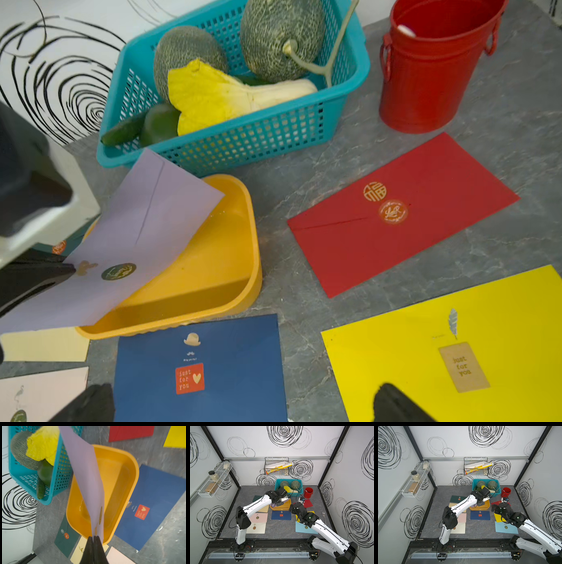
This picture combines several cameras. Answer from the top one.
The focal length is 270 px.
how far left or right do the fingers have to go to be in line with the mustard-yellow storage box @ (222, 261) Answer: 3.1 cm to the left
how much to move the arm left or right and up or down so it lines up with the teal basket @ (240, 139) Answer: 0.7 cm to the left, 4.1 cm up
so is the navy envelope @ (231, 379) left of the tool tip or what Answer: yep
Along the gripper's pointing direction, how far is the fingertip plane from the navy envelope @ (231, 379)? Answer: 15.0 cm
Tell me the distance from the viewpoint to the teal basket @ (240, 139). Answer: 35.5 cm
